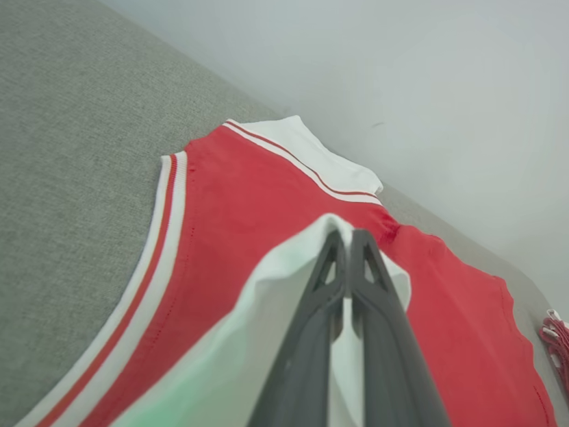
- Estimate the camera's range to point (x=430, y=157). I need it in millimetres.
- 522 mm
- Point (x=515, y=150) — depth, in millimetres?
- 502 mm
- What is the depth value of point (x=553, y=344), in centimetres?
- 36.5 cm
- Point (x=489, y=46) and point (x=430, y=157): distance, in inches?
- 7.1 in
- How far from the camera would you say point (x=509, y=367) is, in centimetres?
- 28.1 cm
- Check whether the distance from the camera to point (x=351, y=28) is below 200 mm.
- no
